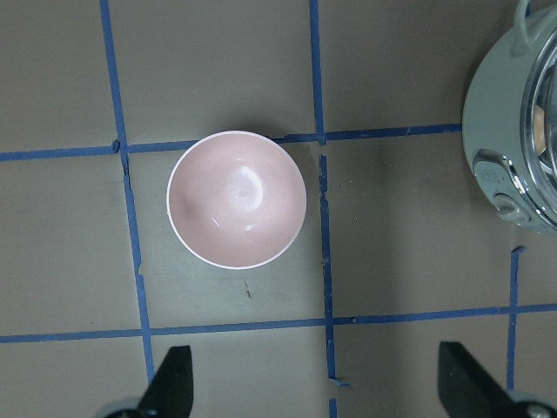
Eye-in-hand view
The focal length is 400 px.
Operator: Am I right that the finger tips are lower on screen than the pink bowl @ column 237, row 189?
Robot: Yes.
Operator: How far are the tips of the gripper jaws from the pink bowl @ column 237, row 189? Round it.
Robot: That's about 34 cm.
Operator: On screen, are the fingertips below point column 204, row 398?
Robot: No.
